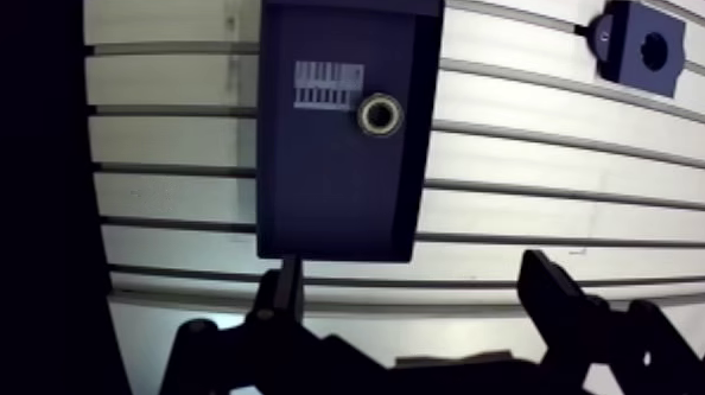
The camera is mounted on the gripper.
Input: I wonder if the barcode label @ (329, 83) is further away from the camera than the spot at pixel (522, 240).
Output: no
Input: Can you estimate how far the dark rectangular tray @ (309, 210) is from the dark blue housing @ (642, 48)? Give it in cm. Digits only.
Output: 34.0
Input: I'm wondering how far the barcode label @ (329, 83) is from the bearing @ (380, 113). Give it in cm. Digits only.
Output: 4.5
